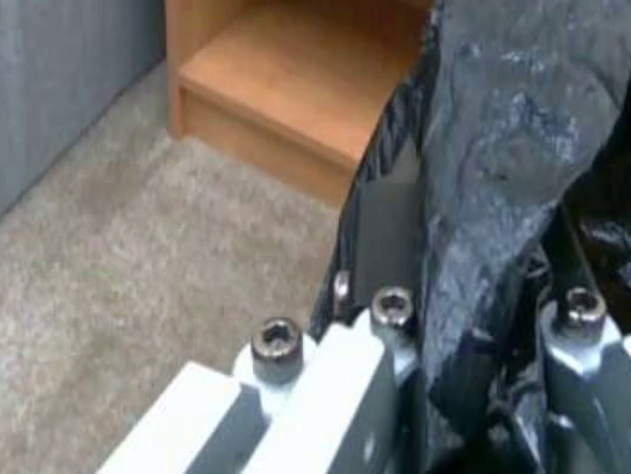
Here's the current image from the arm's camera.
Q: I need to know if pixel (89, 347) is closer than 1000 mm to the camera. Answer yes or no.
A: yes
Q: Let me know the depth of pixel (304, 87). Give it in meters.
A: 0.649
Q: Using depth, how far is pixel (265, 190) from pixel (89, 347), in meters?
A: 0.212
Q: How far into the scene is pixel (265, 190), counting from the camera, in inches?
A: 25.5
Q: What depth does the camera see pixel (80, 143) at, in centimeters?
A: 65.2
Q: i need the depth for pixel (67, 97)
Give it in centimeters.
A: 61.2
